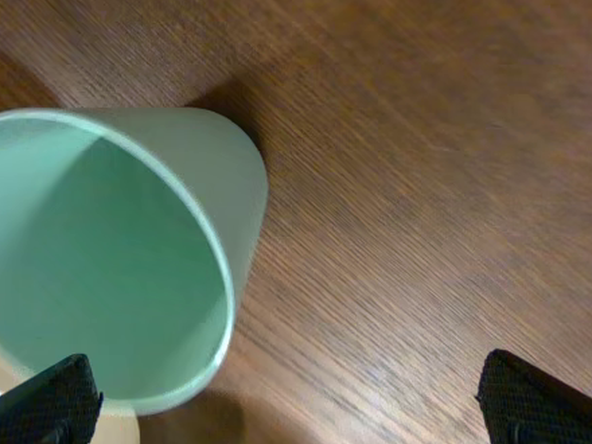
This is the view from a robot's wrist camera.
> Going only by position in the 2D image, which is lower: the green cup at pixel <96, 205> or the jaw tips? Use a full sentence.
The jaw tips are lower in the 2D image.
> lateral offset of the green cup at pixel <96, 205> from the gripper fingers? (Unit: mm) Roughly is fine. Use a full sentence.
I need to move sideways to line up with the green cup at pixel <96, 205>, and the move is 70 millimetres left.
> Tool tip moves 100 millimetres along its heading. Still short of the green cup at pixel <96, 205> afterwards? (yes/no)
No.
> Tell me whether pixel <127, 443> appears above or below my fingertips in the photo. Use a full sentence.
Pixel <127, 443> appears below the fingertips in the photo.
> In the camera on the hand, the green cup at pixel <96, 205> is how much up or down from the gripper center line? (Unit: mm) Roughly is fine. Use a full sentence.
In the tool frame, the green cup at pixel <96, 205>'s up/down displacement from the approach line is 9 millimetres up.
